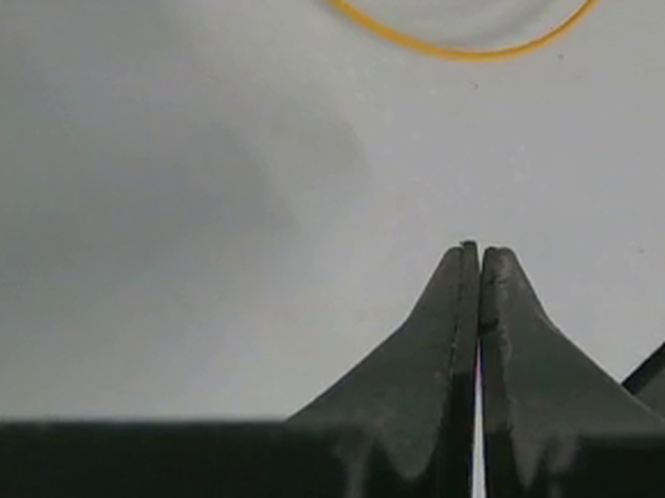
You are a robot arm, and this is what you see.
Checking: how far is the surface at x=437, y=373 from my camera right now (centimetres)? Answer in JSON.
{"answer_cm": 9.4}
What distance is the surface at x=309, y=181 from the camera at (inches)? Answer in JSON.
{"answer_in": 7.3}
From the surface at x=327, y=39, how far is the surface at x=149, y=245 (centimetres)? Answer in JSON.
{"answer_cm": 5.2}
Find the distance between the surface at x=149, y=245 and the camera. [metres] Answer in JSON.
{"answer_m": 0.176}
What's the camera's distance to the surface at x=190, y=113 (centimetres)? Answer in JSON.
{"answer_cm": 17.1}
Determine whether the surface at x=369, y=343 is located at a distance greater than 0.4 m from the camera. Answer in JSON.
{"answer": false}
